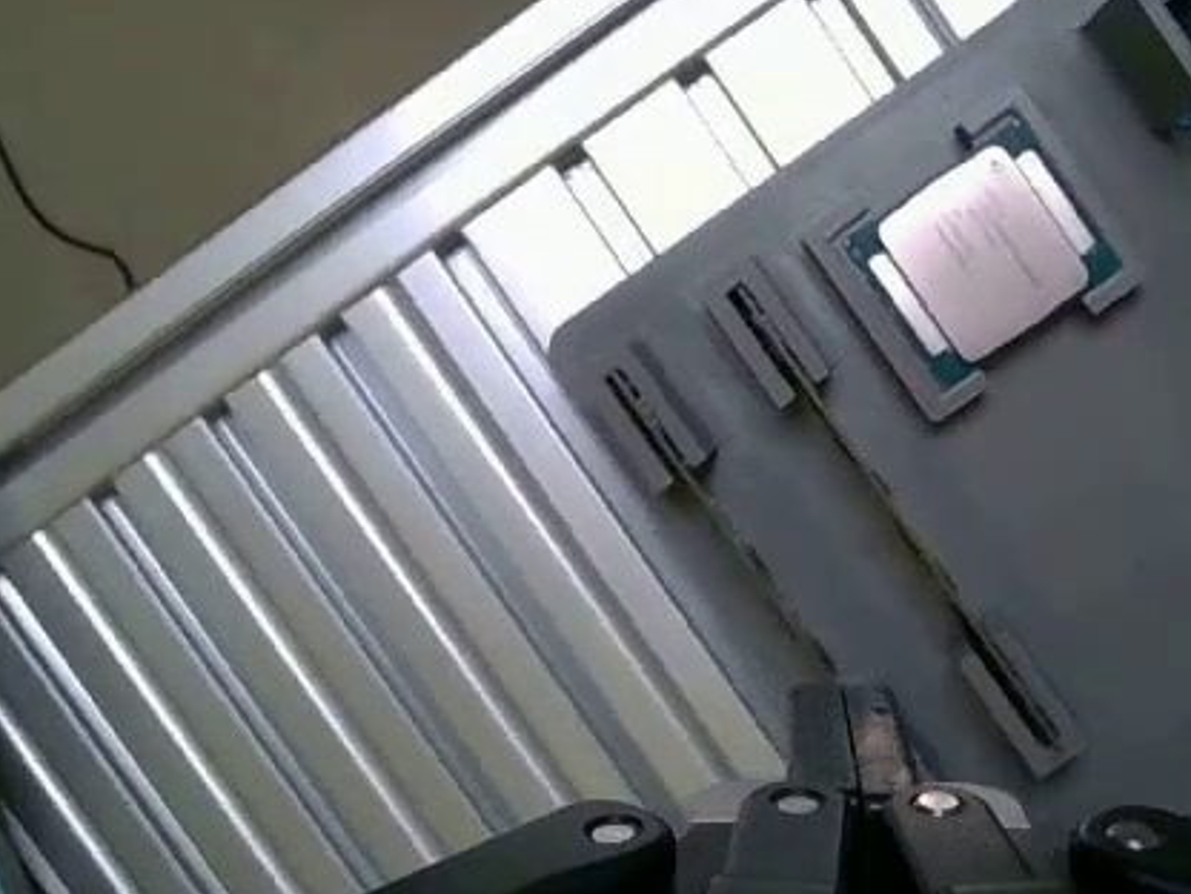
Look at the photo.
> What's the actual width across the square silver processor chip at pixel x=980, y=242?
~4.3 centimeters
> What's the depth of the square silver processor chip at pixel x=980, y=242 in this frame?
~27.4 centimeters
